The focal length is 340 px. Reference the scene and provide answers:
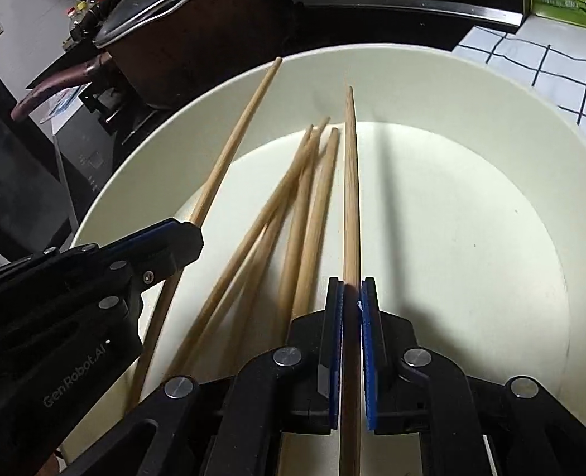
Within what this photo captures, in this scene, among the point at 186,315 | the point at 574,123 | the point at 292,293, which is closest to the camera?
the point at 574,123

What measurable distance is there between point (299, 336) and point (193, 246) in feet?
0.251

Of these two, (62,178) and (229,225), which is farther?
(62,178)

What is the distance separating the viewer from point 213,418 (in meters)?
0.069

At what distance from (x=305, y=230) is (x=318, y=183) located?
0.033 meters

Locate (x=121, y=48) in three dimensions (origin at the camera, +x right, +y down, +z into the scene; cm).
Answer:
(-15.3, -15.2, 23.2)

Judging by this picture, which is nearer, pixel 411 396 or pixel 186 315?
pixel 411 396

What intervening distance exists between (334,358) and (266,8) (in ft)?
0.891

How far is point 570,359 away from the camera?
102 mm

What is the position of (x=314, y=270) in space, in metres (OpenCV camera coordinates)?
(0.011, 0.017, 0.179)

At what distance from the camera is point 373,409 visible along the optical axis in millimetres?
69

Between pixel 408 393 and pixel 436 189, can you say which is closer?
pixel 408 393

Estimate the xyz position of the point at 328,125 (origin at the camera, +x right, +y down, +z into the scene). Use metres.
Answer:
(0.024, -0.080, 0.233)

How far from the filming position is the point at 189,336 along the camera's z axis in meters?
0.180

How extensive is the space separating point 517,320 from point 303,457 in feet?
0.375

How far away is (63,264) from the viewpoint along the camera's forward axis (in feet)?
0.390

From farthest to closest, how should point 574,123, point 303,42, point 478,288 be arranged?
point 303,42 > point 478,288 > point 574,123

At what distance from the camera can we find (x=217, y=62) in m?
0.246

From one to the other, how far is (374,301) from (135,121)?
1.116 ft

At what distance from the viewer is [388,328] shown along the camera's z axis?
0.304 feet

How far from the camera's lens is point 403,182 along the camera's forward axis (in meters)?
0.188

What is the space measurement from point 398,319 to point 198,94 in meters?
0.246

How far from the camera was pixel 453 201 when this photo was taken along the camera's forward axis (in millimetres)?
168
